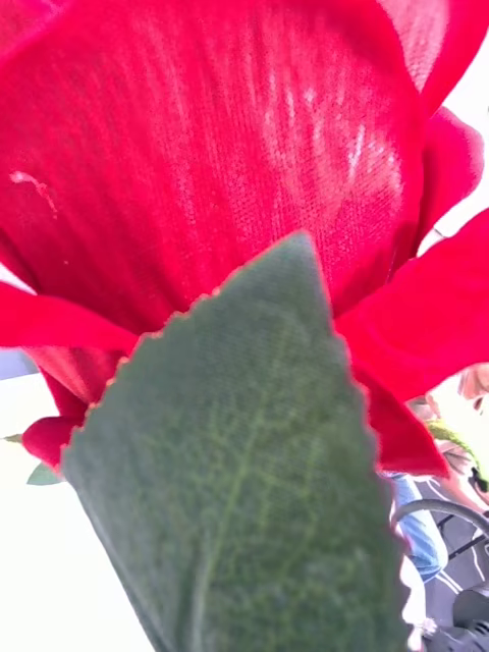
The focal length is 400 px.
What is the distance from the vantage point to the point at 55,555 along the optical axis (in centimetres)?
40.8

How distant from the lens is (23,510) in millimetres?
421

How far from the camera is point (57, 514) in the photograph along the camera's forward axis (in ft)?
1.450

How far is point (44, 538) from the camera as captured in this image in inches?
16.27

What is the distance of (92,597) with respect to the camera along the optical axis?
0.402 metres

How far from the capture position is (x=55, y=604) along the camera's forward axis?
14.80 inches

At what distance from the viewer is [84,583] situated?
0.407m

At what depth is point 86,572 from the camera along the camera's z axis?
0.416 metres
